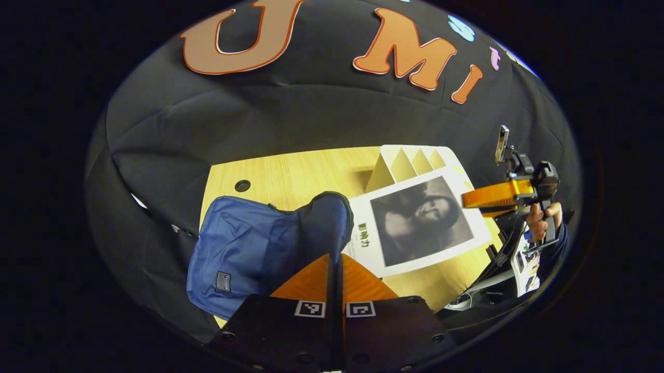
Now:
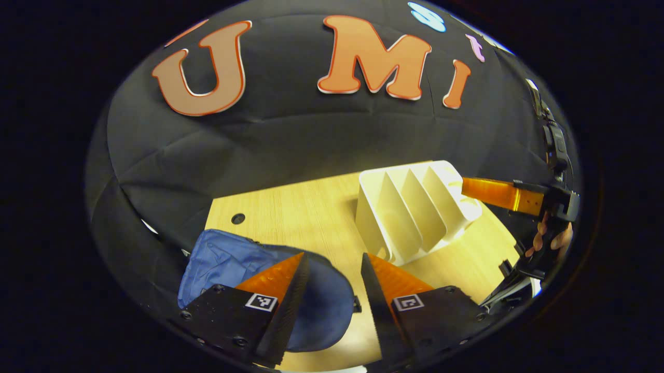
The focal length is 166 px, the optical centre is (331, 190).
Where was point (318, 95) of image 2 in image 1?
[350, 71]
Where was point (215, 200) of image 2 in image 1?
[213, 166]
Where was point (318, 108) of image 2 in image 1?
[346, 81]
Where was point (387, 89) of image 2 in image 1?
[410, 77]
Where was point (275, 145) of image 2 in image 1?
[294, 111]
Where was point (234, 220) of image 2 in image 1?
[238, 188]
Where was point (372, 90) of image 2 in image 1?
[398, 75]
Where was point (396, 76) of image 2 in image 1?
[420, 68]
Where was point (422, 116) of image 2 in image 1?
[430, 105]
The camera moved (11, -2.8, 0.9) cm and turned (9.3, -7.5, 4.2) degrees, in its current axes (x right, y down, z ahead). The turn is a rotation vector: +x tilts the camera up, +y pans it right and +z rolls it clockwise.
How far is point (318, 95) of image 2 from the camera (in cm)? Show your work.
Match in image 1: (350, 71)
Lens distortion: too large to triangulate
Depth ≈ 38.0 cm
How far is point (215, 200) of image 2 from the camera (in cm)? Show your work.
Match in image 1: (213, 166)
Lens distortion: too large to triangulate
Depth ≈ 59.1 cm
